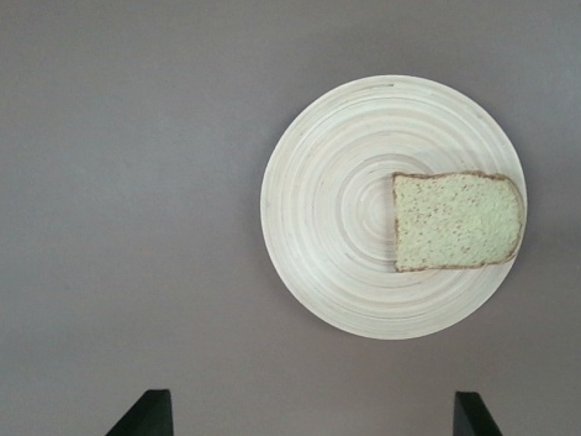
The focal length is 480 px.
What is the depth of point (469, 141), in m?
0.543
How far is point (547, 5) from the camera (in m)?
0.542
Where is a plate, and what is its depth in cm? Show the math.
Pixel: (376, 127)
Edge pixels: (364, 336), (417, 78)
Size in pixels = √((417 - 364)² + (336 - 78)²) = 263 px
Real size ≈ 30.8 cm
Distance = focal length × real size / size in pixels = 480 × 30.8 / 263 = 56.2 cm
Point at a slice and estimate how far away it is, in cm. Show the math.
Pixel: (460, 220)
Edge pixels: (395, 222), (523, 220)
Size in pixels = √((523 - 395)² + (222 - 220)²) = 128 px
Real size ≈ 14.3 cm
Distance = focal length × real size / size in pixels = 480 × 14.3 / 128 = 53.6 cm
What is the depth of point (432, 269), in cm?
57.7
